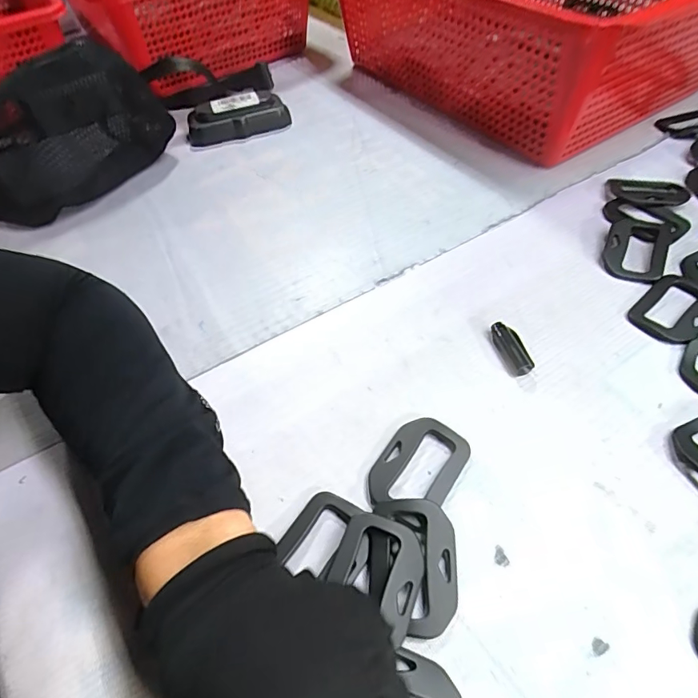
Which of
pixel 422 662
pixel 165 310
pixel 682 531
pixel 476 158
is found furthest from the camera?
pixel 476 158

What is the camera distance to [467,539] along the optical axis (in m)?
0.24

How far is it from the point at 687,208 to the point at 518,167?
143 millimetres

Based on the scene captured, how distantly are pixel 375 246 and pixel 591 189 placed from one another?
207 millimetres

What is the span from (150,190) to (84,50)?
0.397 feet

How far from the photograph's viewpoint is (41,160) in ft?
1.32

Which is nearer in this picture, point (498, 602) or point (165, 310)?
point (498, 602)

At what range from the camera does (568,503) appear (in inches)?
9.68

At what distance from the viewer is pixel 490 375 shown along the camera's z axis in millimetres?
296

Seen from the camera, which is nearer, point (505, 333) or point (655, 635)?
point (655, 635)

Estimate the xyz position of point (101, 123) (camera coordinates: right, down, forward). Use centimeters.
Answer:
(-21.7, -19.8, 40.5)

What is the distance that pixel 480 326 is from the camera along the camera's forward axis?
322mm

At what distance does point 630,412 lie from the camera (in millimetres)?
277

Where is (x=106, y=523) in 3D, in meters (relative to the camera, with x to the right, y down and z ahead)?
(-0.130, 0.094, 0.247)

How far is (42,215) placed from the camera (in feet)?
1.40

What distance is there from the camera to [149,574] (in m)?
0.18

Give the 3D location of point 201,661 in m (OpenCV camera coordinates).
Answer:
(-0.049, 0.104, 0.153)

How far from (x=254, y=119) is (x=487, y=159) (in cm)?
24.7

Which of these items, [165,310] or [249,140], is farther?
[249,140]

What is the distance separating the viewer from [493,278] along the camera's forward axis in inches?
13.64

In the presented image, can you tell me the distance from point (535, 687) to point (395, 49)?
591mm

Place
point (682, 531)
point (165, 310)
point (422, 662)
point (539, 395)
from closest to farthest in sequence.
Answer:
point (422, 662), point (682, 531), point (539, 395), point (165, 310)

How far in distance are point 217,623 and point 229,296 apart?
0.23 m
